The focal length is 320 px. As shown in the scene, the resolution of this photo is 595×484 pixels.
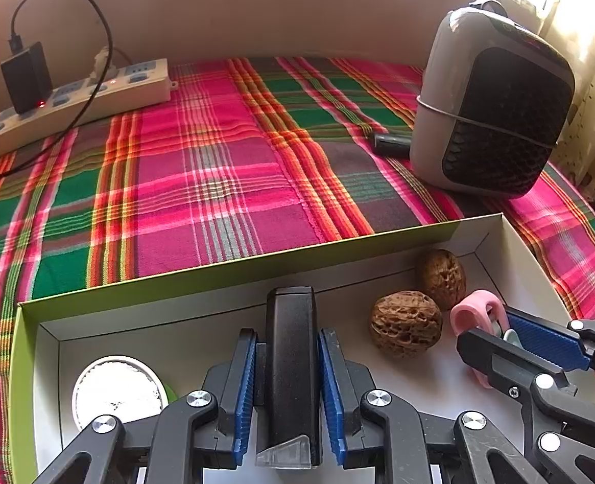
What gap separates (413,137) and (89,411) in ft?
0.741

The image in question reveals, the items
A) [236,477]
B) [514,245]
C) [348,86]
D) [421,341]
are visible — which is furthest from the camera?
[348,86]

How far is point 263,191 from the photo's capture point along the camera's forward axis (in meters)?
0.189

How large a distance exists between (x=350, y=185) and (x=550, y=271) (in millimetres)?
166

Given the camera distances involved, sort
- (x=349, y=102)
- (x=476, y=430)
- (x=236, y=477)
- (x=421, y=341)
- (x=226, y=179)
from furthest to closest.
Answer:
1. (x=349, y=102)
2. (x=226, y=179)
3. (x=421, y=341)
4. (x=236, y=477)
5. (x=476, y=430)

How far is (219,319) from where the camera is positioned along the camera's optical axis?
13.1 centimetres

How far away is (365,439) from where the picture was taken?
0.065 metres

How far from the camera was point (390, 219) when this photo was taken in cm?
18.6

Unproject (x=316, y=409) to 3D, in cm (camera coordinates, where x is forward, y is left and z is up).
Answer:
(8.8, -0.6, -5.2)

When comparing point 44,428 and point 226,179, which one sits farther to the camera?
point 226,179

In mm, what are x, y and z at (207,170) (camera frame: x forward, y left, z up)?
(196, 58, 47)

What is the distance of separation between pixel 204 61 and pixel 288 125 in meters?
0.198

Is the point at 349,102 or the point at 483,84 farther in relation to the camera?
the point at 349,102

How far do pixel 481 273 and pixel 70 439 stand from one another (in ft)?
0.745

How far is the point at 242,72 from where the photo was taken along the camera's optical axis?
32.1 cm

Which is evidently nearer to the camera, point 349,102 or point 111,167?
point 111,167

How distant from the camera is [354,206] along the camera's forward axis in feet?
0.620

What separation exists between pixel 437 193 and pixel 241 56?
314 millimetres

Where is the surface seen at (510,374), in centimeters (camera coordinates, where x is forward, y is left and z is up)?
(9.2, -8.2, -4.9)

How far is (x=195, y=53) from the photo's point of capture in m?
0.336

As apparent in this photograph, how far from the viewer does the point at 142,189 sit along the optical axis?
180 millimetres

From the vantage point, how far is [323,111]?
0.884 ft

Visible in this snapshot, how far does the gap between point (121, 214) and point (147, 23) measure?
28.4 cm
